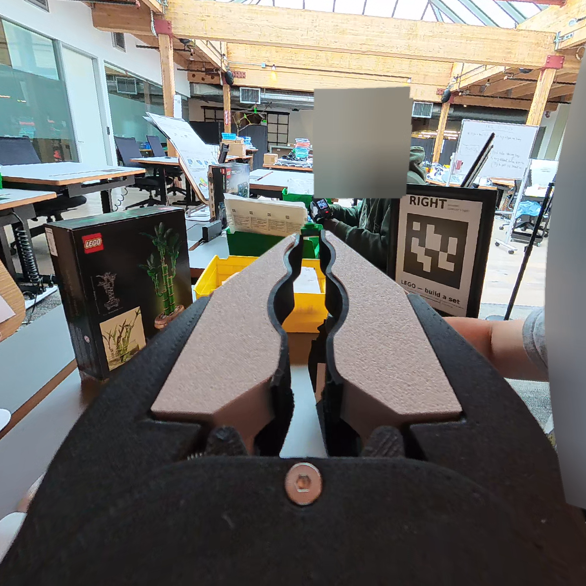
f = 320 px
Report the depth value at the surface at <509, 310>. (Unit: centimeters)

Approx. 206.8 cm.

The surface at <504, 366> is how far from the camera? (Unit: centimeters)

Approx. 50.0 cm.

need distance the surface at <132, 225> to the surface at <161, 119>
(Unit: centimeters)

Approx. 114.4 cm.

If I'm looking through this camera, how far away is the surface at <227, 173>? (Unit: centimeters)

Approx. 131.4 cm.

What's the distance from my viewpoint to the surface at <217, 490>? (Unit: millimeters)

Approx. 54 mm.

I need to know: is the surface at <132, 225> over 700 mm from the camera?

No.

